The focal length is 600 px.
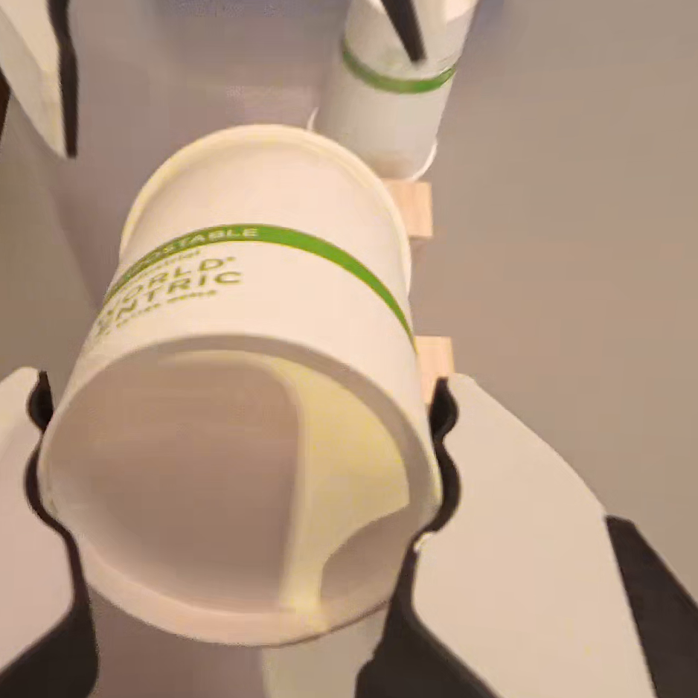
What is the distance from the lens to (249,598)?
9.7cm

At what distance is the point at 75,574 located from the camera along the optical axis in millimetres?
68

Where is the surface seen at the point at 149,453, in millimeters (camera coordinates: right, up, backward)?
(-30, -16, -84)

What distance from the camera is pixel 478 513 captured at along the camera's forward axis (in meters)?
0.090

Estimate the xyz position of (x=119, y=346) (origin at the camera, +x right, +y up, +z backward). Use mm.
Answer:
(-33, 0, -80)

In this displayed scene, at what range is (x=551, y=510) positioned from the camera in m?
0.093

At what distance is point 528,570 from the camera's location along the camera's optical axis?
0.081 m

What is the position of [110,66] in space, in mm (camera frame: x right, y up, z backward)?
(-175, 199, -432)

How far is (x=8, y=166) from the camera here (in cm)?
37.8

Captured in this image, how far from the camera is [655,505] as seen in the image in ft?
1.194

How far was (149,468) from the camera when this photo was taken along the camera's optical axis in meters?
0.085

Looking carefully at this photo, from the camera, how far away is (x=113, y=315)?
0.092 meters
